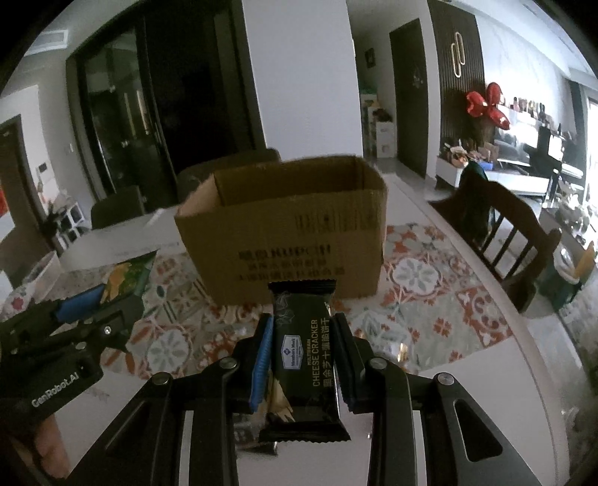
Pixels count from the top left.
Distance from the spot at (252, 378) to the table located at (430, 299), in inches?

Estimated: 11 inches.

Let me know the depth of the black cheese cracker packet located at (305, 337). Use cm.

That's 11 centimeters.

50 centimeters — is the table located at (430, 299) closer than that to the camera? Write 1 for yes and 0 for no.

1

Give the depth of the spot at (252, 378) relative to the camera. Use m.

0.07 meters from the camera.

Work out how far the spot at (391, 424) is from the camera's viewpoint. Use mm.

Roughly 47 millimeters from the viewpoint.

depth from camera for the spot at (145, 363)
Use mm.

Roughly 243 millimeters.

